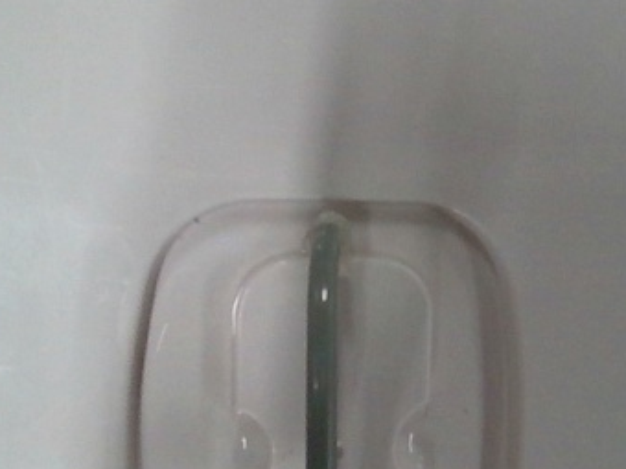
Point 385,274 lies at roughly 19.2 centimetres from the camera.
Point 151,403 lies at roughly 19.4 centimetres from the camera.
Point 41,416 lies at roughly 18.8 centimetres from the camera.
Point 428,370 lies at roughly 19.5 centimetres from the camera.
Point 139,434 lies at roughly 19.3 centimetres from the camera.
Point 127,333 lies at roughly 19.2 centimetres from the camera.
